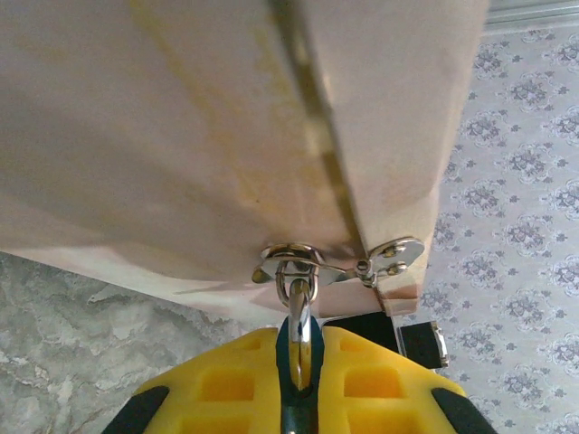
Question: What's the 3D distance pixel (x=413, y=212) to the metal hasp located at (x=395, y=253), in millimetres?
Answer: approx. 16 mm

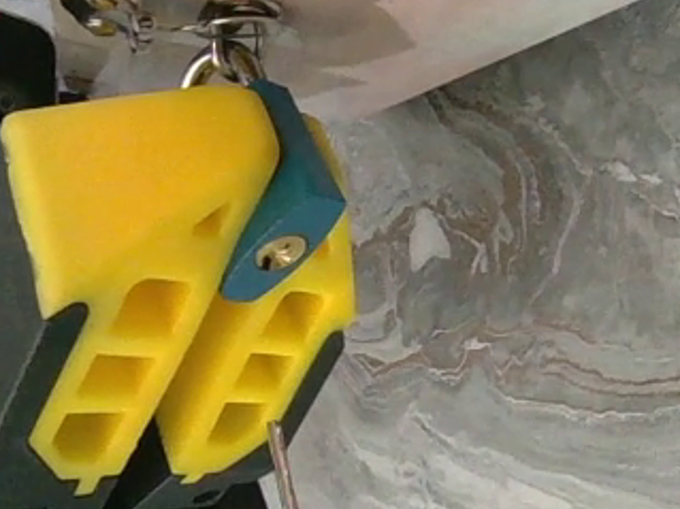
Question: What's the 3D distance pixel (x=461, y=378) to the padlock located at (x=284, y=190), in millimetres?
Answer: approx. 128 mm

